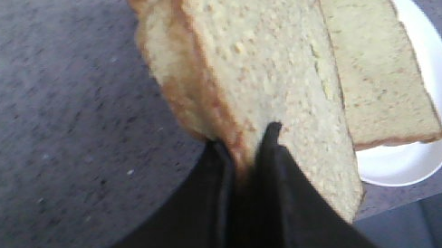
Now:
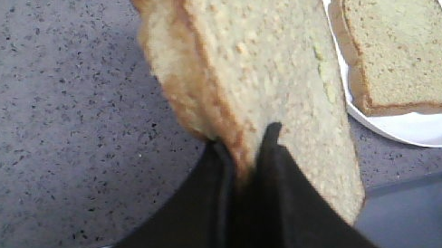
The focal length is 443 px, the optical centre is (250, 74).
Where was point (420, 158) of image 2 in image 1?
[385, 193]
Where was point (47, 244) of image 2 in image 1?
out of view
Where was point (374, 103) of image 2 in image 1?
hidden
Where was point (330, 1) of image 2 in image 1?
hidden
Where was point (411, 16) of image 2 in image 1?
[377, 43]
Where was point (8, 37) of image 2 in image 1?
out of view
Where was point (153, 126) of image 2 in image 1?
[97, 188]
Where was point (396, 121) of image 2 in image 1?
[360, 158]
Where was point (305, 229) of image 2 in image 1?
on the gripper
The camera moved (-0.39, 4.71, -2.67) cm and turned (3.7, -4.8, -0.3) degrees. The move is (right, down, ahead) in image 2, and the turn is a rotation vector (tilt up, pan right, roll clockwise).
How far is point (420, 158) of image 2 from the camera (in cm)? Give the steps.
Match in image 1: (385, 193)
Lens distortion: small
With the camera's turn undone = (385, 193) rotated by (-3.7, 4.8, 0.3) degrees = (429, 229)
Disparity in y = 229 - 158 = 71 px
Pixels from centre = 229 - 74 = 155 px
Depth = (focal length · move down - pixels from centre · move ahead) / disparity = (443 · 4.71 - 155 · (-2.67)) / 71 = (2086.53 - (-413.85)) / 71 = 2500.38 / 71 = 35.2 cm
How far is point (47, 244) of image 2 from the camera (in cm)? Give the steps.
Match in image 1: out of view, so can't triangulate
Depth by eye ≈ 23.2 cm
